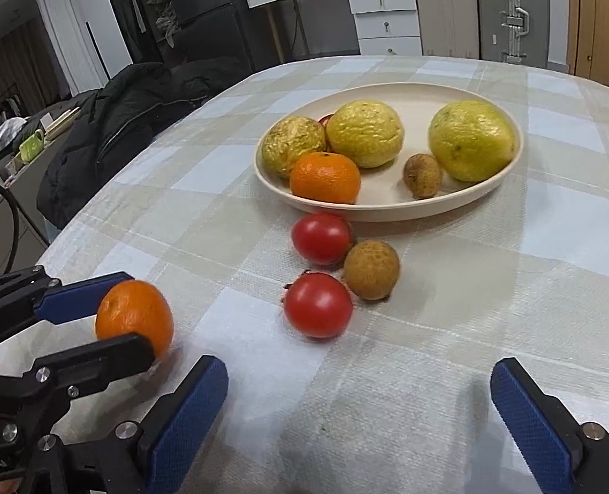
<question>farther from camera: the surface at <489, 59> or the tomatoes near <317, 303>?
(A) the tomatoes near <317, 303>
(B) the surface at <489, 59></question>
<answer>(B) the surface at <489, 59></answer>
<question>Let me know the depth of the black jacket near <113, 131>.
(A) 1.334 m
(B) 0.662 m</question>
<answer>(B) 0.662 m</answer>
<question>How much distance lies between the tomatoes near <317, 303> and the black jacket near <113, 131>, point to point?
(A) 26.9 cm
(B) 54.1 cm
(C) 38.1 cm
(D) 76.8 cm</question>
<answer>(D) 76.8 cm</answer>
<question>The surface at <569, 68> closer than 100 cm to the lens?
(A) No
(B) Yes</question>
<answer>(A) No</answer>
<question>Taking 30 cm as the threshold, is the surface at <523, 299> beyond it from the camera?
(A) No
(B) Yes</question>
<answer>(A) No</answer>
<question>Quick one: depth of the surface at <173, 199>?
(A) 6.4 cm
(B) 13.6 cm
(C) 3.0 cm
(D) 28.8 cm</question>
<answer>(D) 28.8 cm</answer>
